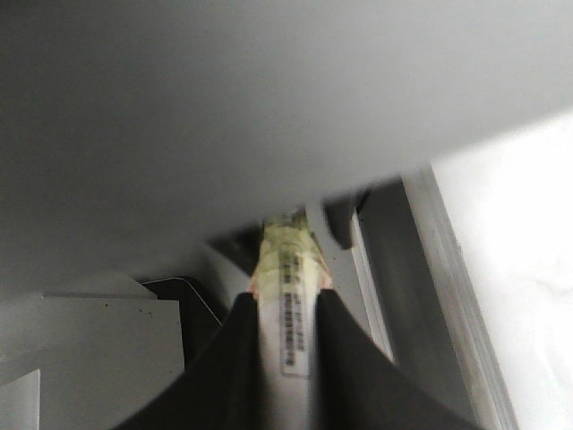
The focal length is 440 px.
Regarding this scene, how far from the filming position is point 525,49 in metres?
0.067

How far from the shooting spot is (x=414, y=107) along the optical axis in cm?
7.3

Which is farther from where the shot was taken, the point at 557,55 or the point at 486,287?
the point at 486,287

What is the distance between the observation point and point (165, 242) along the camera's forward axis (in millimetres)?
95

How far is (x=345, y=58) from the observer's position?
0.209 ft

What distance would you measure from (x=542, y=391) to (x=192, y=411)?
209 millimetres

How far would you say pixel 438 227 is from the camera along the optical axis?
267mm

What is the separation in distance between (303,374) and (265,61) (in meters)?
0.058

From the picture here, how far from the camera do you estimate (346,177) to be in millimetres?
87

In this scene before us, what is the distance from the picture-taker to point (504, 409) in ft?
0.738

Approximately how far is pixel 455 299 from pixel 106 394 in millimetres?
538

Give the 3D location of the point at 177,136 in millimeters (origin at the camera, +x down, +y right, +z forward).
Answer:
(-11, -18, 71)

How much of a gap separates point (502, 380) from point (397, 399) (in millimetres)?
195

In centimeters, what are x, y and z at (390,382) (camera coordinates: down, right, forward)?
(3.0, 1.7, 7.4)

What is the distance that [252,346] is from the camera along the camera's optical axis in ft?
0.294

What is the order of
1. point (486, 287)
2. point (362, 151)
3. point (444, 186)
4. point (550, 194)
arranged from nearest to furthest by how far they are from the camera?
point (362, 151) → point (550, 194) → point (486, 287) → point (444, 186)

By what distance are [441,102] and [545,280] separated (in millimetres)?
182

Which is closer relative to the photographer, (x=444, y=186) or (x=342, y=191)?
(x=342, y=191)

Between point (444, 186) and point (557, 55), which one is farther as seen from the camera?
point (444, 186)

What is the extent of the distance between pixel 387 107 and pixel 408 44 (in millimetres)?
11

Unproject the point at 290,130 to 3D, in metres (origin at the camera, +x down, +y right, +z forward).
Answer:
(-0.013, 0.000, 0.074)

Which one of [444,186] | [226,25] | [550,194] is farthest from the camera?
[444,186]

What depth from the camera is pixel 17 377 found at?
0.474 meters
